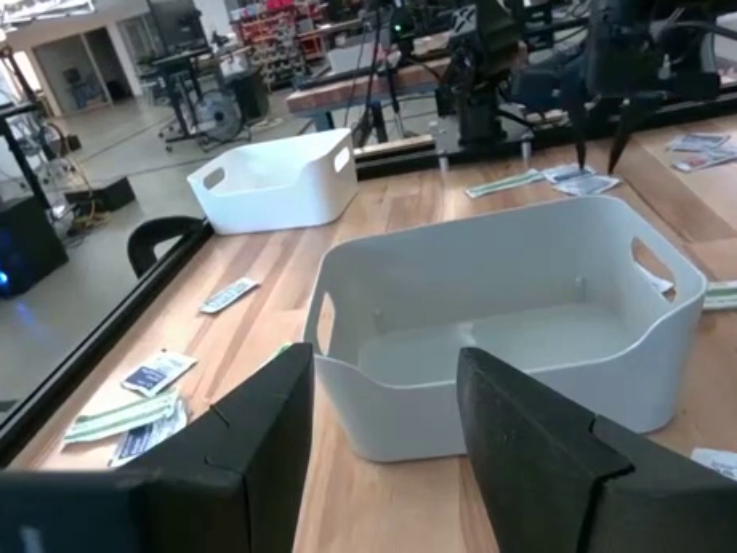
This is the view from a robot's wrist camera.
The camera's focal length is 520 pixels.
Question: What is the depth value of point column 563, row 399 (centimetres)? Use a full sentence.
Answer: Measured from the camera, point column 563, row 399 is 8.1 centimetres away.

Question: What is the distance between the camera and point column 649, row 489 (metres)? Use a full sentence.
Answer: The camera is separated from point column 649, row 489 by 0.054 metres.

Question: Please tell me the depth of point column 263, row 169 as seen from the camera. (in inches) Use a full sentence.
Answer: Measured from the camera, point column 263, row 169 is 30.1 inches away.

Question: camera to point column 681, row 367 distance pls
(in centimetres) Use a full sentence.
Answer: The estimated depth of point column 681, row 367 from the camera is 25.2 centimetres.

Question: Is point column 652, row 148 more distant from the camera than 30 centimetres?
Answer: Yes.

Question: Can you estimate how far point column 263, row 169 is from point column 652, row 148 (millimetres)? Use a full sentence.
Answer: The distance from point column 652, row 148 to point column 263, row 169 is 509 millimetres.

